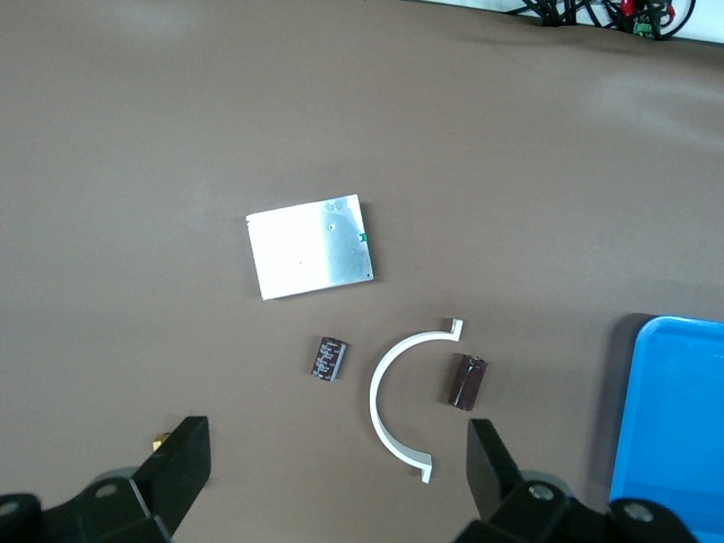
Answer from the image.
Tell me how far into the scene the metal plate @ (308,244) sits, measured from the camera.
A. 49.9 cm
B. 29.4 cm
A

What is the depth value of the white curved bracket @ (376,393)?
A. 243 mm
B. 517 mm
B

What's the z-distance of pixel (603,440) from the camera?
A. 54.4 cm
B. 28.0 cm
A

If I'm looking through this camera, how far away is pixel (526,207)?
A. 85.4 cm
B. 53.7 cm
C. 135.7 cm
B

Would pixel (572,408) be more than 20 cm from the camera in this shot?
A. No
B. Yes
B

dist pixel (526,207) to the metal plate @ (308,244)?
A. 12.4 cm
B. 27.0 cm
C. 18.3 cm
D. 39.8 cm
B

